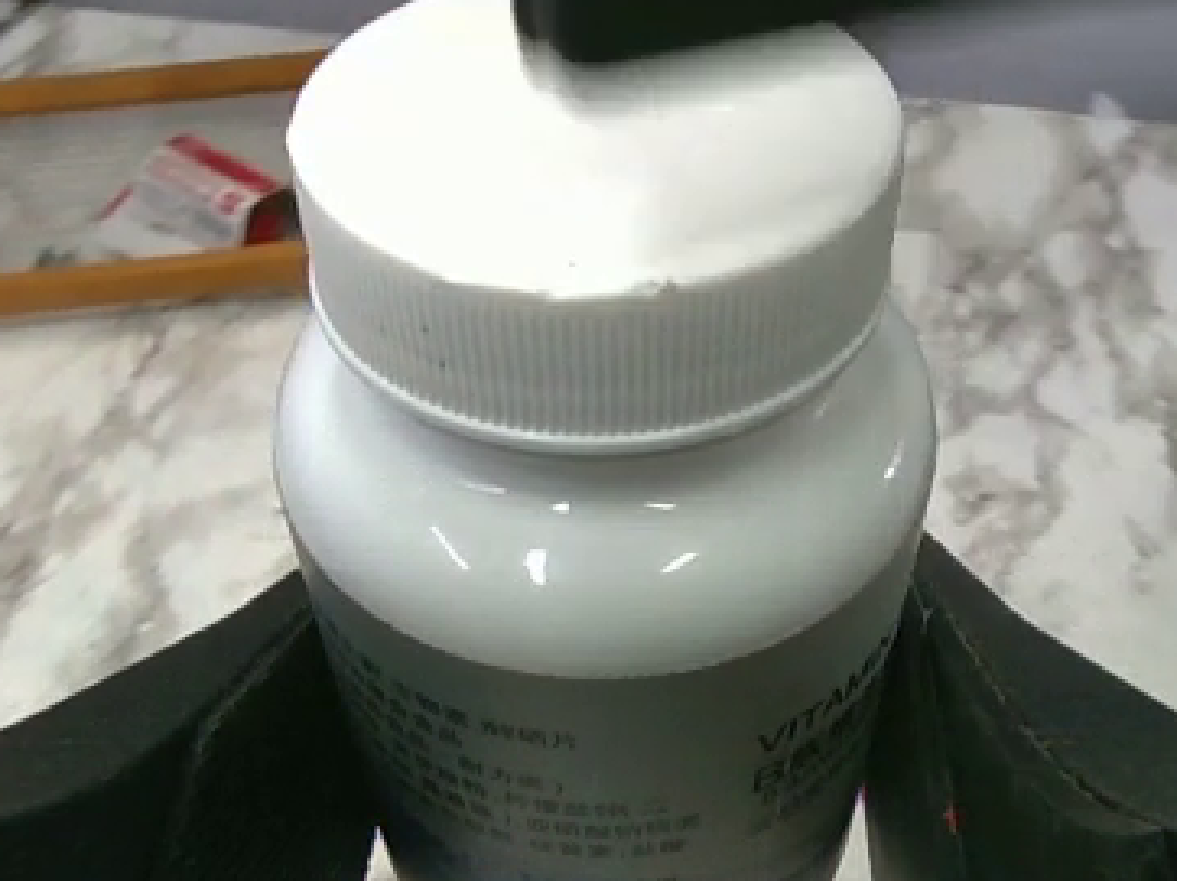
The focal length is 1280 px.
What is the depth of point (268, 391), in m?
0.523
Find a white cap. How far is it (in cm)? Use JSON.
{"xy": [609, 258], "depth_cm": 6.9}
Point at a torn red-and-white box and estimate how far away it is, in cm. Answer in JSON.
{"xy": [193, 199], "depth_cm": 55.7}
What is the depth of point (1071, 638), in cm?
43.1
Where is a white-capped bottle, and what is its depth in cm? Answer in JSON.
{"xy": [603, 433], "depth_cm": 7.5}
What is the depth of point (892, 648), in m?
0.118
